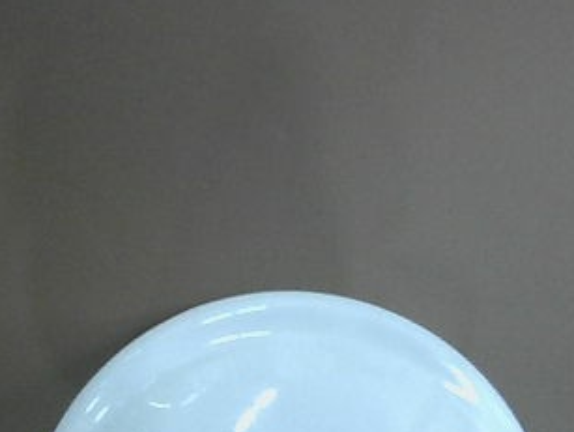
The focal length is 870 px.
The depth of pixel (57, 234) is 31.2 centimeters.
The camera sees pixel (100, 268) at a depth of 31.4 centimeters.
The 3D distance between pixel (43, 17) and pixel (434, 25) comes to 14.4 centimeters.
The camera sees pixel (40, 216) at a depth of 31.2 centimeters.
